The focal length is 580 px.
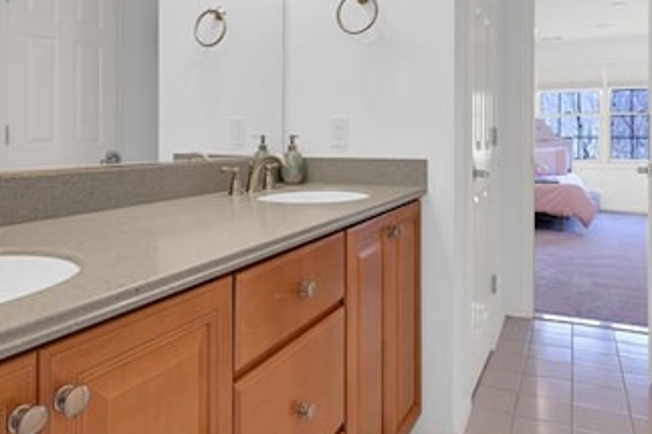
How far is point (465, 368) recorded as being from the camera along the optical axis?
2.27 meters

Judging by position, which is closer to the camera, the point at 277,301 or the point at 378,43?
the point at 277,301

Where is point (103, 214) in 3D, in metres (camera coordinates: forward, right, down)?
(1.36, -0.54, -0.01)

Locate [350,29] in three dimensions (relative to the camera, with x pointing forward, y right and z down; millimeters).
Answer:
(2120, 85, -709)

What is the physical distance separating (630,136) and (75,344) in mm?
8826

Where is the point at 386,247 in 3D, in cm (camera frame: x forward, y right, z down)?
(171, 17, 8)

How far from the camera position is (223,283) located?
94cm

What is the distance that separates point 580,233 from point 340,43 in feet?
17.2

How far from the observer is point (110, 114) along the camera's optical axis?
1412mm

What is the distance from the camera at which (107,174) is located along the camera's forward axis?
1416 mm

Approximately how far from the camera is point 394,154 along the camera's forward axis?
2.10m

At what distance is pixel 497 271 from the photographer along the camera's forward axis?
10.7ft

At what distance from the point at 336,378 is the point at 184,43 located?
1046mm

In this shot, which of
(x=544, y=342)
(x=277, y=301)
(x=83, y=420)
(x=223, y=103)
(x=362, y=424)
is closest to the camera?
(x=83, y=420)

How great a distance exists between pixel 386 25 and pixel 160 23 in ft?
2.84

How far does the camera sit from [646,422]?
236cm

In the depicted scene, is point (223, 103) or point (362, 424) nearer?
point (362, 424)

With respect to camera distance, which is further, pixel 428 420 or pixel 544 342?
pixel 544 342

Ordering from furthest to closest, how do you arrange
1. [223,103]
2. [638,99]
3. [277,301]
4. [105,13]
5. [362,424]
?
1. [638,99]
2. [223,103]
3. [362,424]
4. [105,13]
5. [277,301]

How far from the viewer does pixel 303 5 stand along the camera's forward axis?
2173 mm

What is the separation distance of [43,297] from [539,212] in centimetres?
671

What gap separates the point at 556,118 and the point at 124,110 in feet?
27.0

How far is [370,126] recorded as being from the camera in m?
2.13
